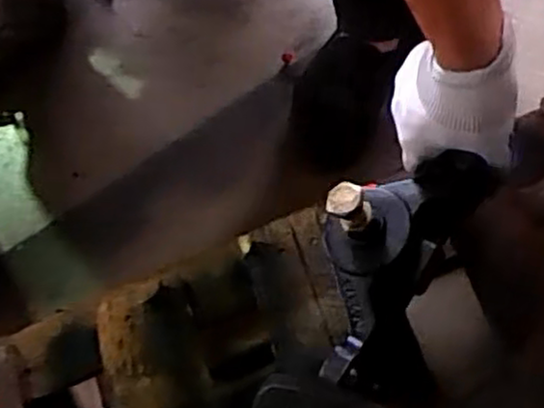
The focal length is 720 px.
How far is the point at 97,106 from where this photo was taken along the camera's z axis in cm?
89.8

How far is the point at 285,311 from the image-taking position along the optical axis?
61.9cm

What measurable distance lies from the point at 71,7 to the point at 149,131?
212 mm

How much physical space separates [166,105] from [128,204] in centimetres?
13.0

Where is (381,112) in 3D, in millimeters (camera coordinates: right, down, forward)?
(120, -100, 772)

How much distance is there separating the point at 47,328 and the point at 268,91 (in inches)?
13.40

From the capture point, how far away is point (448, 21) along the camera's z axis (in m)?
0.413

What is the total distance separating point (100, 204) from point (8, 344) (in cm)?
21.6

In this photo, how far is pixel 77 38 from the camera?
943 millimetres

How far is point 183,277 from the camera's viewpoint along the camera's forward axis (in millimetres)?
656

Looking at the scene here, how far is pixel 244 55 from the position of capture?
880 mm

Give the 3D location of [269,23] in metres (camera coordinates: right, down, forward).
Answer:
(0.000, -0.219, 0.883)

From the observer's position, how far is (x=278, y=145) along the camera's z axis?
798mm

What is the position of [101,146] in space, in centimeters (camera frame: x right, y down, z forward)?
(-18.6, -6.9, 88.1)

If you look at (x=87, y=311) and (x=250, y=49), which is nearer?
(x=87, y=311)

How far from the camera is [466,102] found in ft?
1.508

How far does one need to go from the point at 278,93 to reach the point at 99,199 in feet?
0.742

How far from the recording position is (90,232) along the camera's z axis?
2.715 ft

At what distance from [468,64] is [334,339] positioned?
26.2cm
